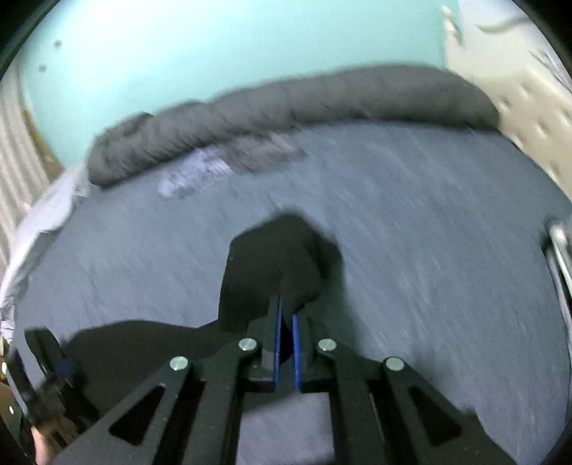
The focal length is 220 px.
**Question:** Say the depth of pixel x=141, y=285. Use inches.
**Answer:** 14.5 in

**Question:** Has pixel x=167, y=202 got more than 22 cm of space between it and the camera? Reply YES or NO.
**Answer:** YES

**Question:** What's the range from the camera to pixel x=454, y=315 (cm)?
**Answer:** 22.7 cm

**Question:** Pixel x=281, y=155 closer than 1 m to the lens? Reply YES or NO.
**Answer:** YES

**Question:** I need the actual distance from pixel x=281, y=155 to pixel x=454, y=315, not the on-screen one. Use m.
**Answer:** 0.545 m

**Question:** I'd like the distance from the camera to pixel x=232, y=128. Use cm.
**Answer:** 65.6 cm

